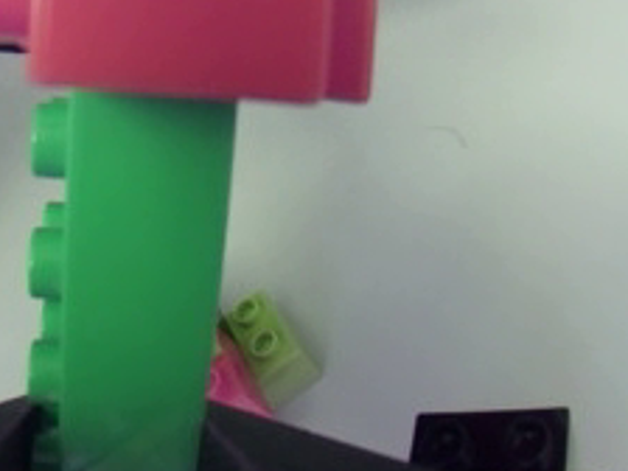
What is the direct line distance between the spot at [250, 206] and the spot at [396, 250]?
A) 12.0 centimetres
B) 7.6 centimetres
B) 7.6 centimetres
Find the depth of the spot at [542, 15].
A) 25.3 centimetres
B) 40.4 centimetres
A) 25.3 centimetres
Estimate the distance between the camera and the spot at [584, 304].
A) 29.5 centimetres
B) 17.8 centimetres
B) 17.8 centimetres
